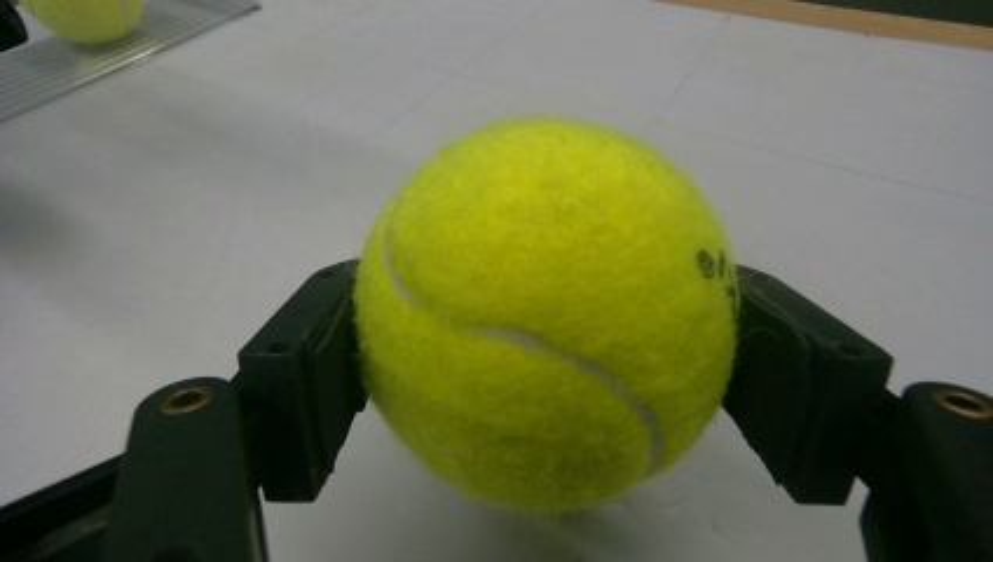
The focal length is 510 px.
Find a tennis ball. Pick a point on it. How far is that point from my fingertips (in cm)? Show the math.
Where the fingertips would meet: at (535, 310), depth ≈ 11.2 cm
Tennis ball: at (546, 289), depth ≈ 5.2 cm
Forward = object depth - fingertip depth = 5.2 - 11.2 = -6.0 cm
Right of the fingertips ≈ -0.4 cm
Down from the fingertips ≈ -0.6 cm
Straight-line distance = sqrt(forward^2 + right^2 + down^2) = sqrt((-6.0)^2 + (-0.4)^2 + (-0.6)^2) = 6.0 cm
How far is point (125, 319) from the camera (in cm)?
17.9
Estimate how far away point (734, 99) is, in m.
0.261
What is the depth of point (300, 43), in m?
0.333
